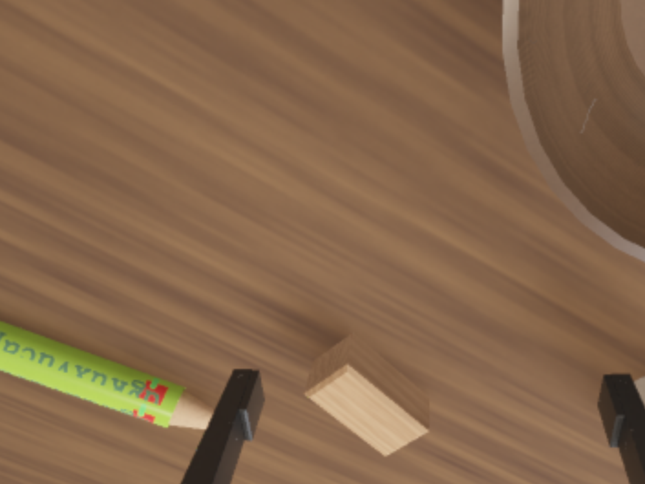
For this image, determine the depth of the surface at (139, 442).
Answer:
Roughly 26.4 cm from the viewpoint.
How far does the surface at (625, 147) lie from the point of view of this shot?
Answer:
Around 15.3 cm.
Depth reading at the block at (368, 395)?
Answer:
Roughly 20.6 cm.
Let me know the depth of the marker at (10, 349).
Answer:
That's 22.8 cm.
